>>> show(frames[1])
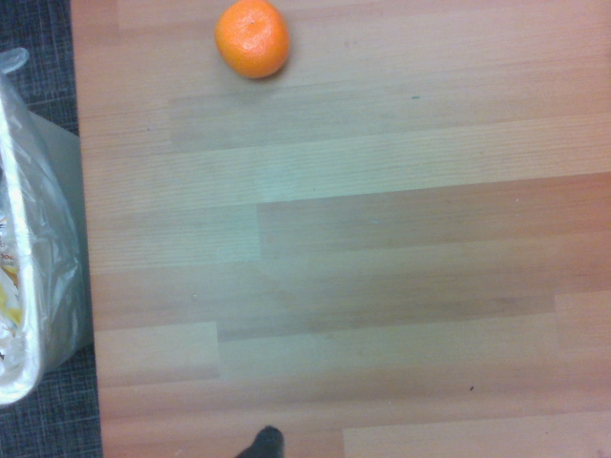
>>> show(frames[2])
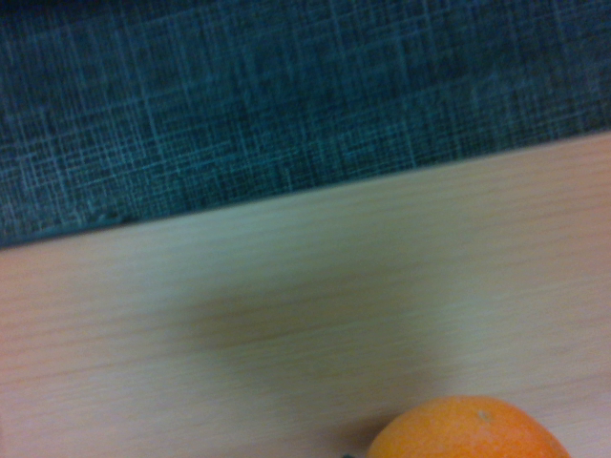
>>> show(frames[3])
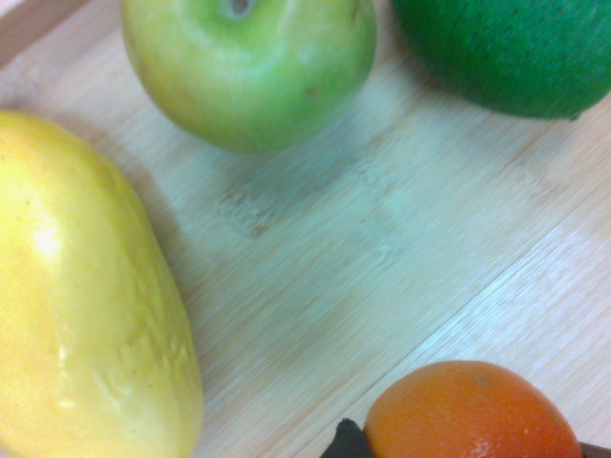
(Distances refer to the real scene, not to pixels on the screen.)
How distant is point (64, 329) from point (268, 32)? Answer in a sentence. It comes to 0.095m.
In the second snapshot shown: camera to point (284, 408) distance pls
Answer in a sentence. Point (284, 408) sits about 0.145m away.
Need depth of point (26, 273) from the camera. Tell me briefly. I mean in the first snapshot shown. 0.485m from the camera.
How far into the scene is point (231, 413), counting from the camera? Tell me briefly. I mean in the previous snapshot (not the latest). Around 0.145m.
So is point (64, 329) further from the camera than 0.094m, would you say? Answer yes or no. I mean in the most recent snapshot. Yes
